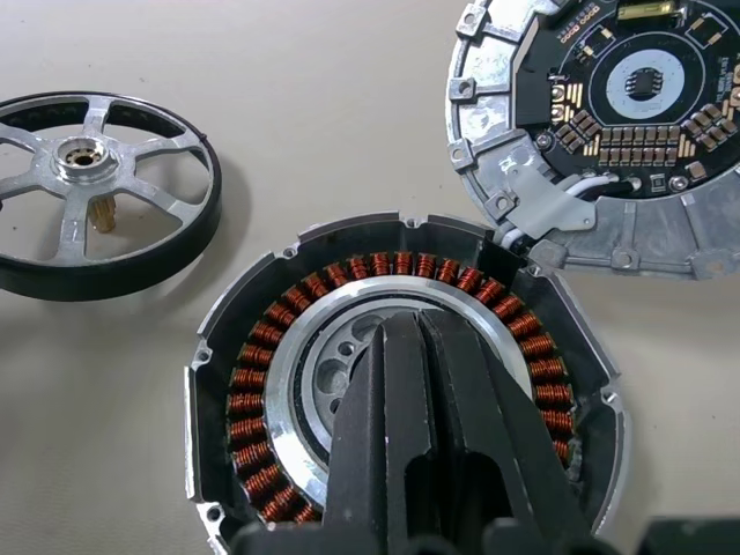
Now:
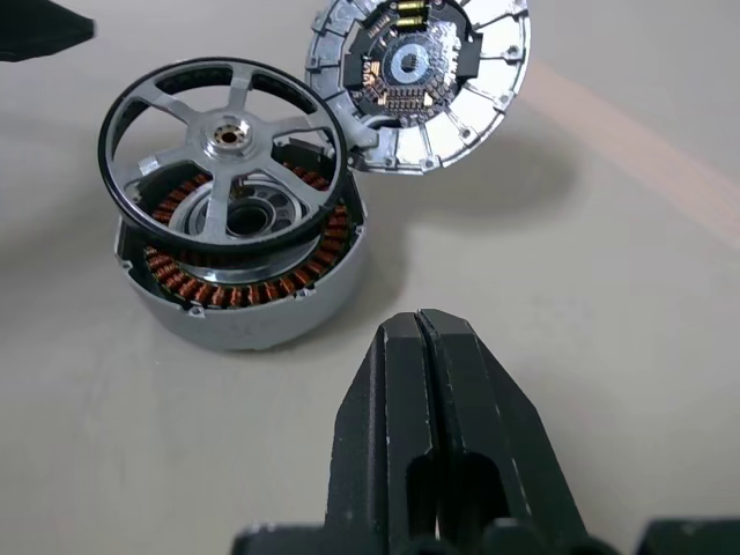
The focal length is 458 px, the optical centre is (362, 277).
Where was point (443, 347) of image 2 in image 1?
on the gripper
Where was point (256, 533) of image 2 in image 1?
on the gripper
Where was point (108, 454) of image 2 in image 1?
out of view
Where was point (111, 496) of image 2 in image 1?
out of view
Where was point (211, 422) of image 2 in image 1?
out of view
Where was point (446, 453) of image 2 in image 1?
on the gripper
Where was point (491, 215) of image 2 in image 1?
out of view
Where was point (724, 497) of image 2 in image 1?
out of view
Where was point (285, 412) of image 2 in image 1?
out of view
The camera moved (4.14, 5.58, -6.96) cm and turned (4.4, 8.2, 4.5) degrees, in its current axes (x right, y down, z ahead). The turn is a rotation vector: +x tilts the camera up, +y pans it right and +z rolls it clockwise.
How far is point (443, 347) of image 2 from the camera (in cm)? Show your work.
Match in image 1: it moves with the camera, so can't triangulate
Estimated depth ≈ 7.7 cm
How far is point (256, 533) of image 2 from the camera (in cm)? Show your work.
Match in image 1: it moves with the camera, so can't triangulate
Estimated depth ≈ 5.1 cm
